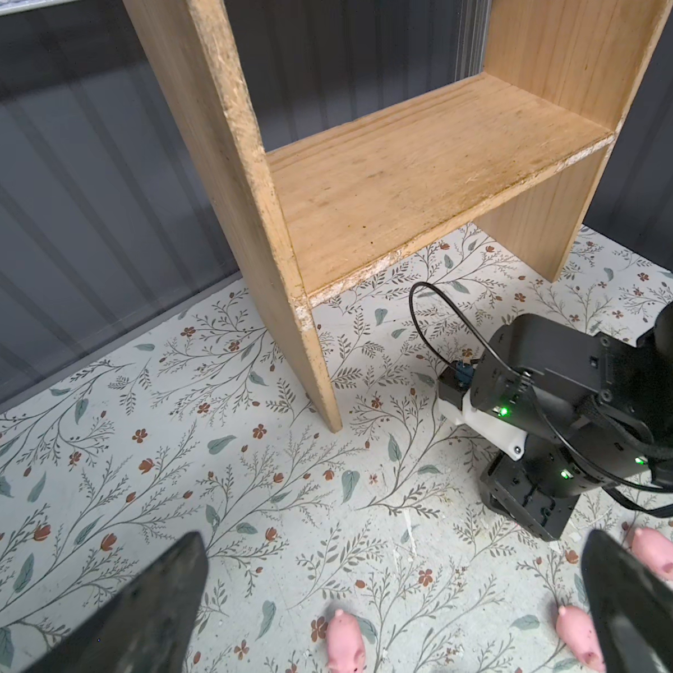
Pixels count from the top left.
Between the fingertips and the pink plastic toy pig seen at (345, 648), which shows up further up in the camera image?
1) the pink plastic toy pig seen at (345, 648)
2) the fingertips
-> 2
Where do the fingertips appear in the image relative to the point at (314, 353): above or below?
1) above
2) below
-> 2
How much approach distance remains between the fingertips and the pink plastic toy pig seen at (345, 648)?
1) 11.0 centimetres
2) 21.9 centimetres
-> 1
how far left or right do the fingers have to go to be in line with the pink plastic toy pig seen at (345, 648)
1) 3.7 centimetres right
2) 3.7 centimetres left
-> 2
